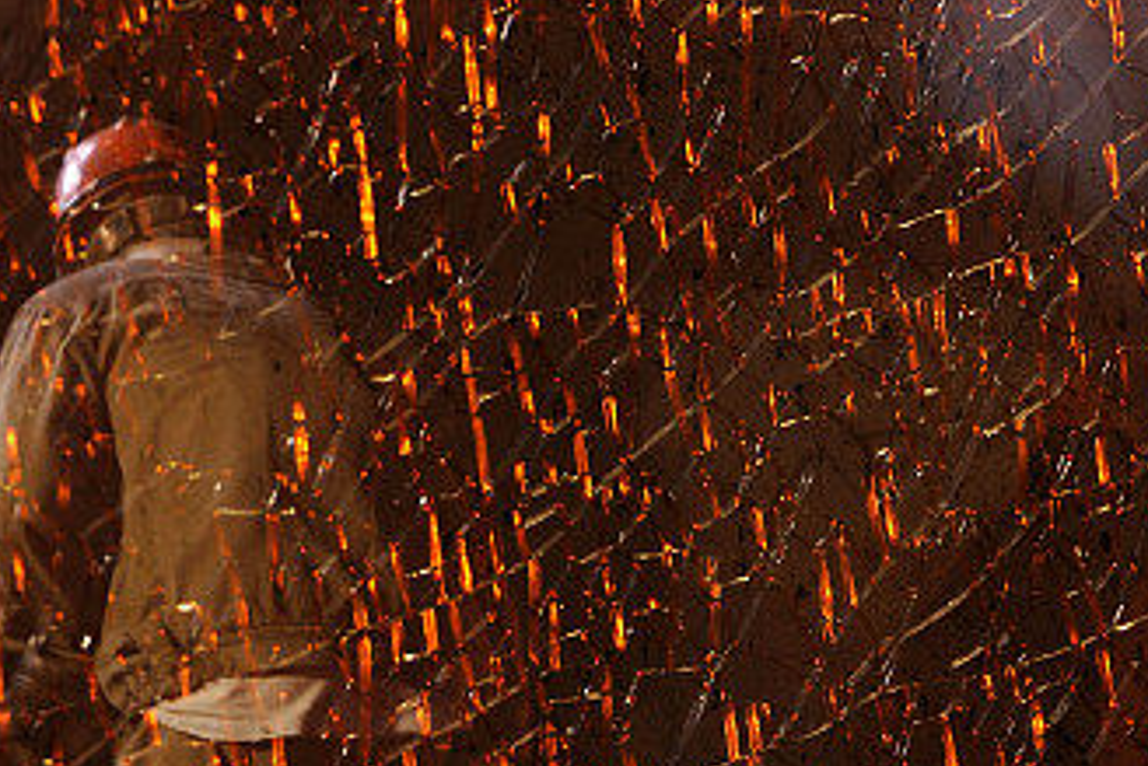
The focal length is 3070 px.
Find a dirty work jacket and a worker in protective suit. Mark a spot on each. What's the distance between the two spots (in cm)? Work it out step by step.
Dirty work jacket: pixel (180, 477), depth: about 463.0 cm
Worker in protective suit: pixel (201, 676), depth: about 466.5 cm
Offset across the image: about 30.3 cm
Depth offset = 466.5 - 463.0 = 3.5 cm
Total distance = sqrt(offset across the image^2 + depth offset^2) = sqrt(30.3^2 + 3.5^2) = 30.5 cm
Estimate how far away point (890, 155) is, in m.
4.84
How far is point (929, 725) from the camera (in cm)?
494.0
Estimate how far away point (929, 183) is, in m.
4.86
